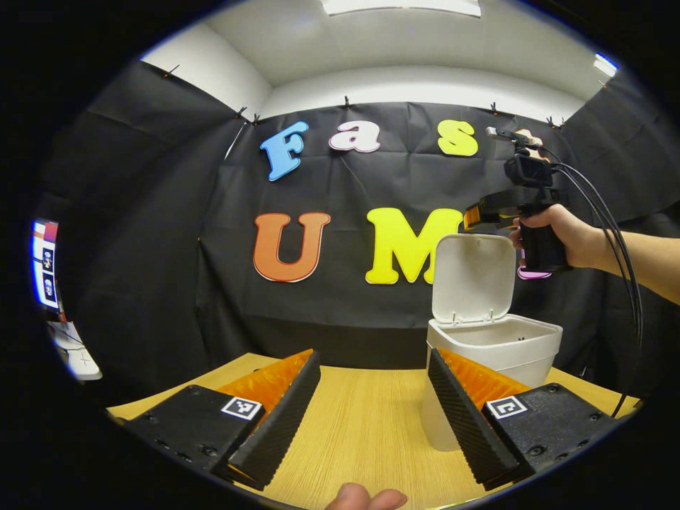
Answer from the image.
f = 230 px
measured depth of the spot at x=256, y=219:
835 millimeters
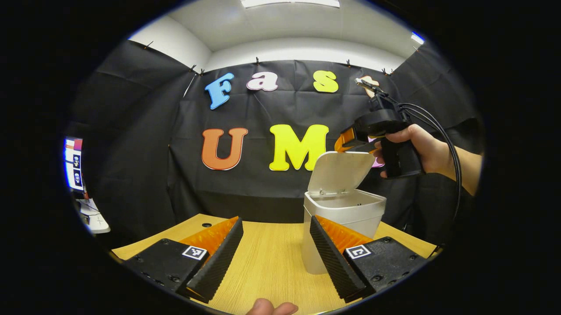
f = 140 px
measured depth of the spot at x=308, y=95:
781 millimeters
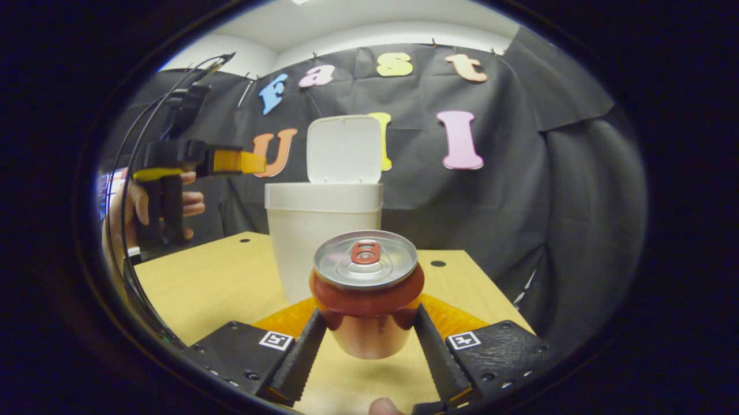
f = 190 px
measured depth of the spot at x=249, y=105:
875 millimeters
